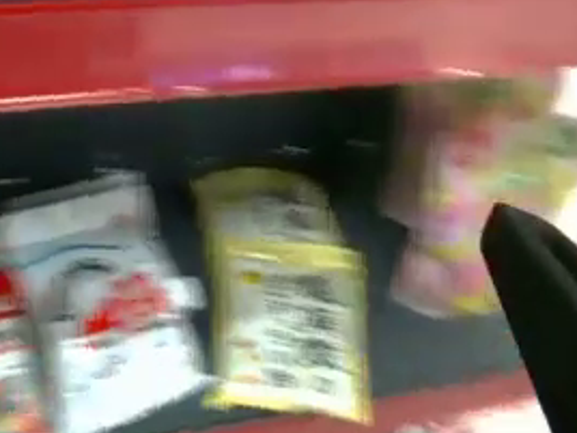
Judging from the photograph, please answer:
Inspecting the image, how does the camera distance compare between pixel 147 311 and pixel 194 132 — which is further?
pixel 194 132

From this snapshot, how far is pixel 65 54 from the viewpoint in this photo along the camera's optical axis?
0.871 feet

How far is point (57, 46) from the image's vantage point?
263mm

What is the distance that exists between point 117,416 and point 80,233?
0.17 metres

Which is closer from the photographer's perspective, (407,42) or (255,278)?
(407,42)

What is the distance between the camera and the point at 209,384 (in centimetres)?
61.6

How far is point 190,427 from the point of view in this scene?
591 millimetres

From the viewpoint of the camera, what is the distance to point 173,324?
2.052 feet

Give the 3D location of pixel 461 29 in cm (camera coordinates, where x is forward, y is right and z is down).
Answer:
(33.6, 7.4, -8.2)

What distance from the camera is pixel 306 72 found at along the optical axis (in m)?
0.31

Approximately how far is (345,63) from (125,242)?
38.8 cm

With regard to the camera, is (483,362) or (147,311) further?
(483,362)

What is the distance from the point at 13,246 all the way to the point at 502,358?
0.48 m

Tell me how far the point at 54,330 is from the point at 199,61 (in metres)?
0.38

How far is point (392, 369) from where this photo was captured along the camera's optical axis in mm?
696

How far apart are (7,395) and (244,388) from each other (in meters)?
0.20

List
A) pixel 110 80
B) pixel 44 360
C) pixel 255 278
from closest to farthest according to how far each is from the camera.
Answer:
1. pixel 110 80
2. pixel 44 360
3. pixel 255 278

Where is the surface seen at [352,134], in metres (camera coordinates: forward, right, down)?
(0.828, 0.067, -0.090)

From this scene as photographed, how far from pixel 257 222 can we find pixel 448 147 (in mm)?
208

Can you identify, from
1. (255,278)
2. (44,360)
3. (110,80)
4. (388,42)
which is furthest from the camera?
(255,278)

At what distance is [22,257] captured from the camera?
1.998 ft

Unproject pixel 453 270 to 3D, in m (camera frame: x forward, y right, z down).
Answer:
(0.704, 0.150, 0.052)

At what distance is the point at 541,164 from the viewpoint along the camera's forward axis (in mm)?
679
